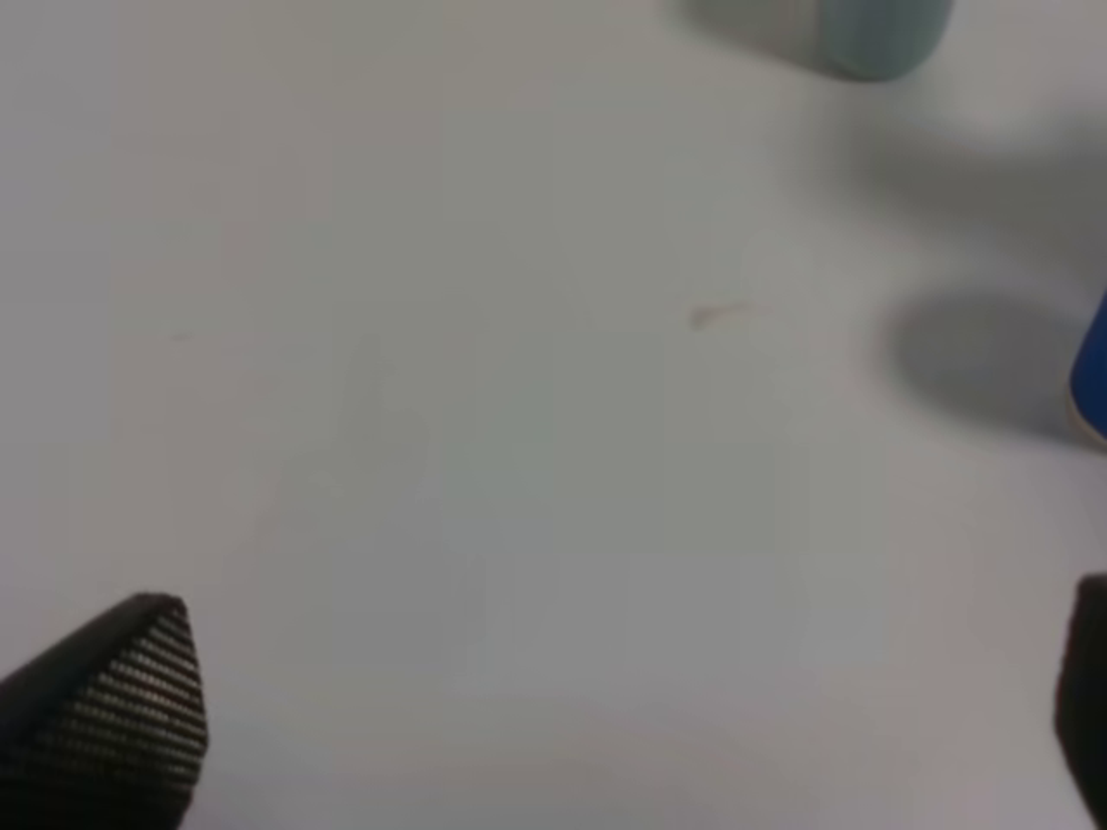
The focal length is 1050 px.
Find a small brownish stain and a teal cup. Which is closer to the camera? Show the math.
Small brownish stain: at (704, 315), depth ~ 44.3 cm
Teal cup: at (874, 38), depth ~ 49.6 cm
Compare the depths: 44.3 < 49.6
Closer: small brownish stain
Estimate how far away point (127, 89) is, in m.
0.544
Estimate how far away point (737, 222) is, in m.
0.474
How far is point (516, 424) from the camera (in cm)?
41.6
